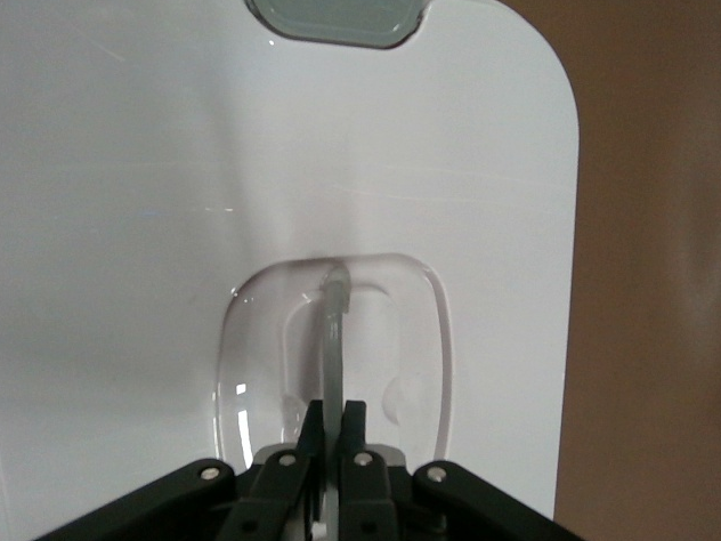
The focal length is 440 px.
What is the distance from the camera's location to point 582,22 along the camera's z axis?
1.216 ft

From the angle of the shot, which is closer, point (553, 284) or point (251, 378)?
point (251, 378)

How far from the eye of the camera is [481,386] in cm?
21.2

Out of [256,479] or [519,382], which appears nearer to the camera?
[256,479]

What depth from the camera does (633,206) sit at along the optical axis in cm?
40.2

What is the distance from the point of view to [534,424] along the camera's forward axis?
0.225 metres

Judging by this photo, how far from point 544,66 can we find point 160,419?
217 millimetres

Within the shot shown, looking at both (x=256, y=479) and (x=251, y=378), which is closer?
(x=256, y=479)

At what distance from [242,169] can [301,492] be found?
0.116 metres

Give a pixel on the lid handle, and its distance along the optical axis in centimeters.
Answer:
[333,328], 16.4 centimeters

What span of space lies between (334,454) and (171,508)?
52 millimetres

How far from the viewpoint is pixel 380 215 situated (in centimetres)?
18.9

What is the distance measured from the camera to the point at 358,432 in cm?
13.7

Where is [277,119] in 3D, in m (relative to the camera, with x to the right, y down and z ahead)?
(-0.031, -0.057, 0.168)

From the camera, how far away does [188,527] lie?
10.2cm

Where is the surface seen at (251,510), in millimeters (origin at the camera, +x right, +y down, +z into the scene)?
(-22, 50, 90)

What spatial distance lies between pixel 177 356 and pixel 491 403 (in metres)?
0.146

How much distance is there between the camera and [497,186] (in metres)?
0.198
